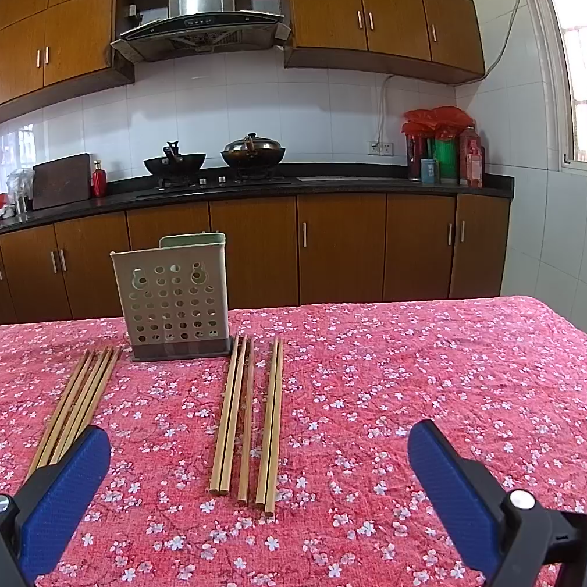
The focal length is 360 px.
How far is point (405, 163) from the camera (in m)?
1.907
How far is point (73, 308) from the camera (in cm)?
160.2
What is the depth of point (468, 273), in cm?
161.2
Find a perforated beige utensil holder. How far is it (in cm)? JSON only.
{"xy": [171, 287], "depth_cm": 39.6}
